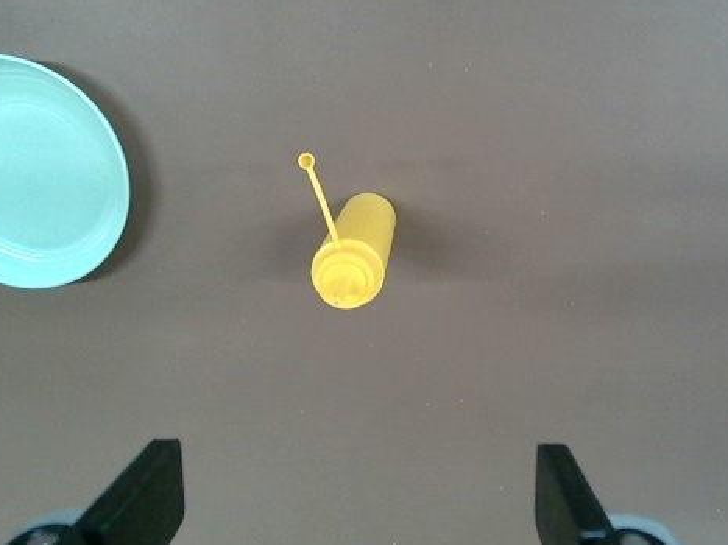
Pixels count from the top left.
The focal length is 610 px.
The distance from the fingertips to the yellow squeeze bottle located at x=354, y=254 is 22 cm.
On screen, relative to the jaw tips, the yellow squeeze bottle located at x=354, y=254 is higher.
